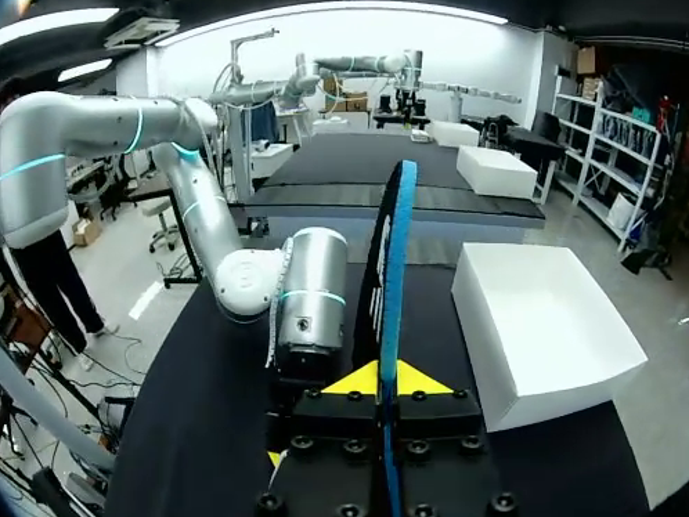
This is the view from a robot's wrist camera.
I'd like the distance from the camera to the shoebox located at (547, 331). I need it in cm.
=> ~53.4cm
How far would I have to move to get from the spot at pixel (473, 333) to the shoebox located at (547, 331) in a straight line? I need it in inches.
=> ~8.7in
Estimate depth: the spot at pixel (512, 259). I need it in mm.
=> ~594mm
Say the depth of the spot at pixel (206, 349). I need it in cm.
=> ~56.0cm
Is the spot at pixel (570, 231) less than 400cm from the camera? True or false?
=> true
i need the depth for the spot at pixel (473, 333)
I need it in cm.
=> ~49.9cm
